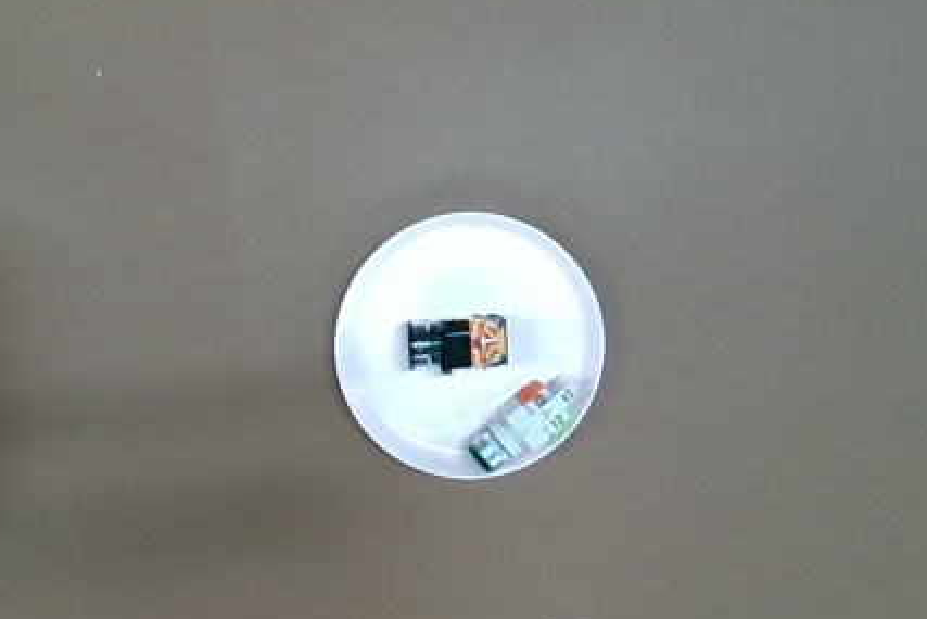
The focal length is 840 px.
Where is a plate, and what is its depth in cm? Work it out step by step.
Position in the image: (456, 266)
Opposite edges: (335, 346), (604, 346)
Size in pixels = 604 - 335 = 269 px
True size ≈ 19.0 cm
Depth = focal length · true size / size in pixels = 840 · 19.0 / 269 = 59.3 cm
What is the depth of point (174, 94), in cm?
58.9
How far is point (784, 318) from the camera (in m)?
0.590
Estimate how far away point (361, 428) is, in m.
0.611
